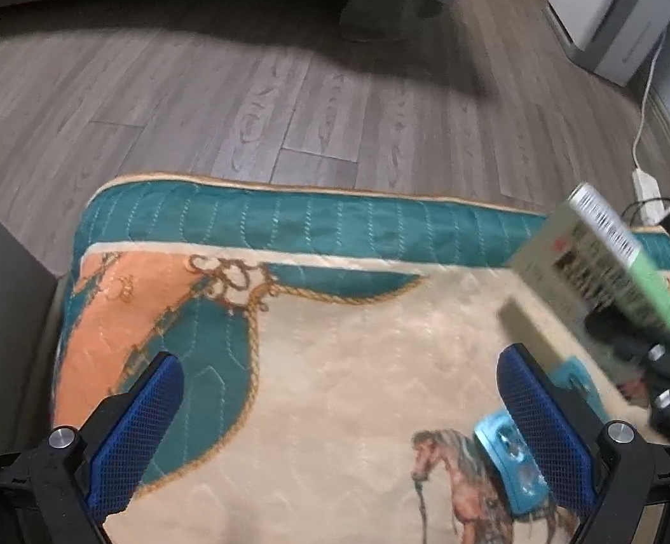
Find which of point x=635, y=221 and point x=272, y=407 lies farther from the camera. point x=635, y=221
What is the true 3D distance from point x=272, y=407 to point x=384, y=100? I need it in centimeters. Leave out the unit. 59.9
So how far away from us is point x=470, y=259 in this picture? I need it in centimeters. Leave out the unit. 24.0
